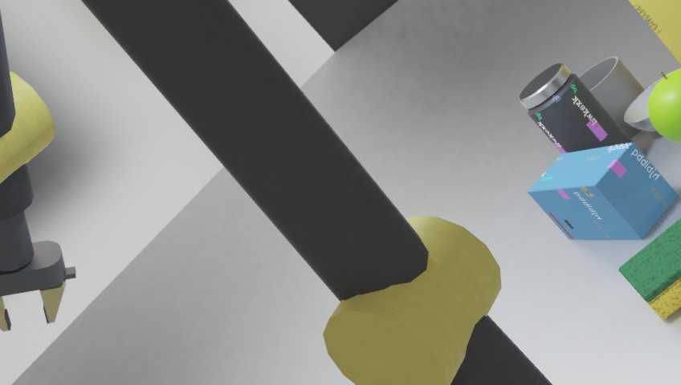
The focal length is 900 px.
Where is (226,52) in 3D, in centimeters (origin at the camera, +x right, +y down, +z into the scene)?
(-6.5, -8.1, 51.7)

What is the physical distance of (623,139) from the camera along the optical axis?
994 mm

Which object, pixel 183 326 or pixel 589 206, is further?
pixel 183 326

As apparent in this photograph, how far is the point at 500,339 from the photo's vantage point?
1.936ft

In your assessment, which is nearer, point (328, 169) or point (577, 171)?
point (328, 169)

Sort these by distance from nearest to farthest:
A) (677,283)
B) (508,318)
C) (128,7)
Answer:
(128,7), (677,283), (508,318)

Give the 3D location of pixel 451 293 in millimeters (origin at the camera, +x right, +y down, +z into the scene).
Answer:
(70, 63, 563)

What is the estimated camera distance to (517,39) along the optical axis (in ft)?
6.68

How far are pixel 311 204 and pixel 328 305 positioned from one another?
952mm

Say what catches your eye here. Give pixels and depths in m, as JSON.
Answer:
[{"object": "box", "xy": [604, 193], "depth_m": 0.849}, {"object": "jar", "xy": [569, 112], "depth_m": 0.976}]

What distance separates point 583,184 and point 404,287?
0.38 metres

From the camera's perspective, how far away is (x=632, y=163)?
86.0cm

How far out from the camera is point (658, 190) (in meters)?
0.87

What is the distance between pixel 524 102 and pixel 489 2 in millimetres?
1902

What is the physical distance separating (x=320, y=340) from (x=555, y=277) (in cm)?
50.9

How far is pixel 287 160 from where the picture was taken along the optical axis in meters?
0.53

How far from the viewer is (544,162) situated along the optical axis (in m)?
1.25

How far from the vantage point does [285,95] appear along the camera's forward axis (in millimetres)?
534
